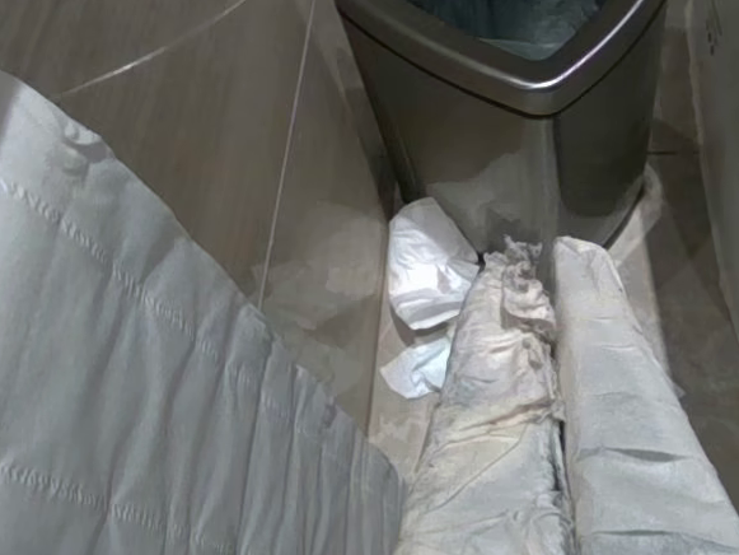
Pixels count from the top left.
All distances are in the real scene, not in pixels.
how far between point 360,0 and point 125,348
Approx. 45.2 centimeters

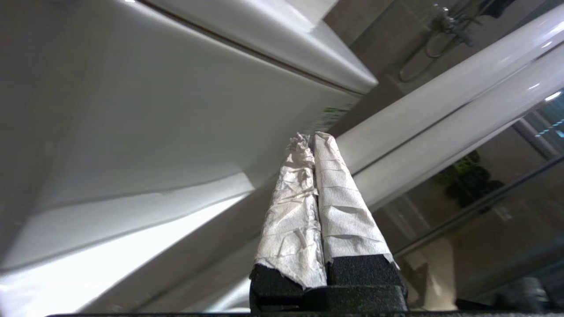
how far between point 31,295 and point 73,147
Approx. 19.3 centimeters

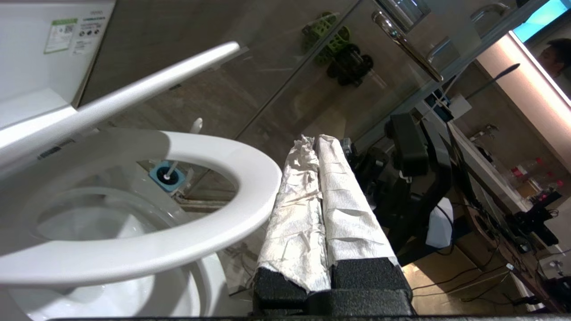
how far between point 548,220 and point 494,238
Approx. 44.6 centimeters

